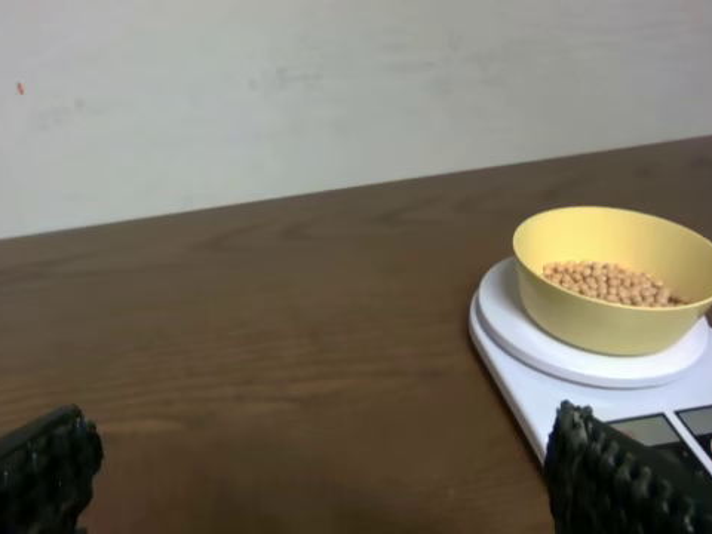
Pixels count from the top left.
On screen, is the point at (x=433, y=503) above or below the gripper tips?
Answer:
below
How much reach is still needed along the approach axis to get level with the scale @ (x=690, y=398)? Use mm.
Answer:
140
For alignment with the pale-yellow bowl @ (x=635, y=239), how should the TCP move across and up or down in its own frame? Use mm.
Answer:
right: 209, then down: 52
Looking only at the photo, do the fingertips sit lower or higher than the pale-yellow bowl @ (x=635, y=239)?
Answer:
lower
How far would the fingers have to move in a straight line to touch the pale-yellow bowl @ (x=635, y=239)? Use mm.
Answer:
314
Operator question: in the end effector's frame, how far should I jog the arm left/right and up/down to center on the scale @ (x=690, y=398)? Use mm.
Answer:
right: 207, then down: 112
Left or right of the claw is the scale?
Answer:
right
